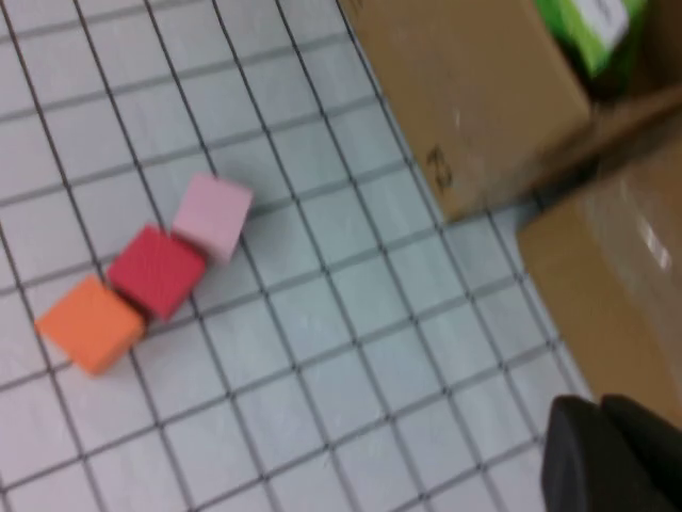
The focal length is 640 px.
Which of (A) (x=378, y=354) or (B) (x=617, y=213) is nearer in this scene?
(B) (x=617, y=213)

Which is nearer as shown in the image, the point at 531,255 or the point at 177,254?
the point at 177,254

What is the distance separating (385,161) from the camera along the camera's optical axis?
412 millimetres

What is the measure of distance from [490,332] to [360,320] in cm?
8.4

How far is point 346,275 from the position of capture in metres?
0.387

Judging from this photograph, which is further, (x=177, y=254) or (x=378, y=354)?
(x=378, y=354)

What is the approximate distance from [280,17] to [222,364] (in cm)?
22.5

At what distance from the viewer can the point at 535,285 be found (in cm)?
41.5

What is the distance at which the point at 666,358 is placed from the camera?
32.9 centimetres

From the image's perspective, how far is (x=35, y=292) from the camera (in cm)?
34.2

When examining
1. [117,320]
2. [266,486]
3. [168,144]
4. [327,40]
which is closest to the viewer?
[117,320]

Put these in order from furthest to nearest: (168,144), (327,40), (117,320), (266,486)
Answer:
(327,40) → (168,144) → (266,486) → (117,320)

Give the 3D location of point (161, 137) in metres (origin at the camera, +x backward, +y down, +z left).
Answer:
(-0.379, -0.078, 0.104)

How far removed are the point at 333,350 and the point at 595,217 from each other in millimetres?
160

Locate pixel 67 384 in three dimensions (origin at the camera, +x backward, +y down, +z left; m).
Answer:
(-0.335, 0.059, 0.139)

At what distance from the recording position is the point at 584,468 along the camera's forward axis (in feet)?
0.298

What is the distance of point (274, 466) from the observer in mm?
349

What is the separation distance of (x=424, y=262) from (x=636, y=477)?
316mm

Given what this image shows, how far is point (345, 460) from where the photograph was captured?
0.359m

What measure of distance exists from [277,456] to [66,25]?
0.909 feet

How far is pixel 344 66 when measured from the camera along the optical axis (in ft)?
1.381

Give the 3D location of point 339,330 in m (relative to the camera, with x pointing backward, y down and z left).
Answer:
(-0.377, 0.035, 0.000)

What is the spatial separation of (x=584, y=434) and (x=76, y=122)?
1.136 ft
